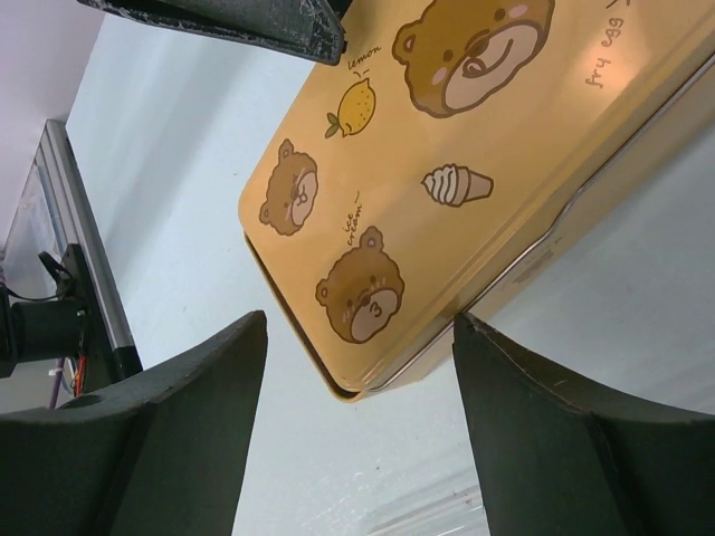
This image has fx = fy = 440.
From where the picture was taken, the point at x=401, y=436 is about 22.6 centimetres away.
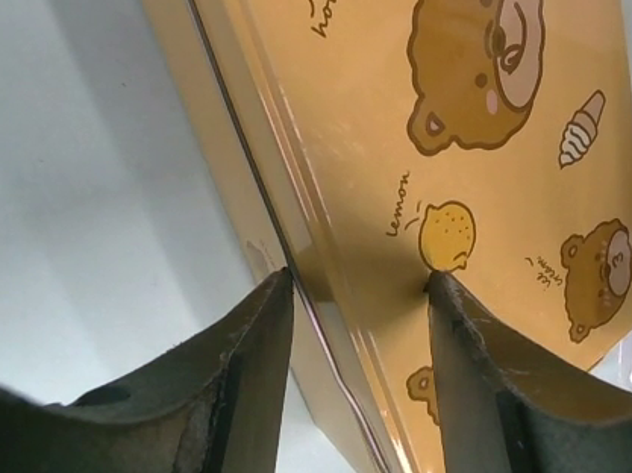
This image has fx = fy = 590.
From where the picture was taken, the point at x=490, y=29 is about 14.7 centimetres away.
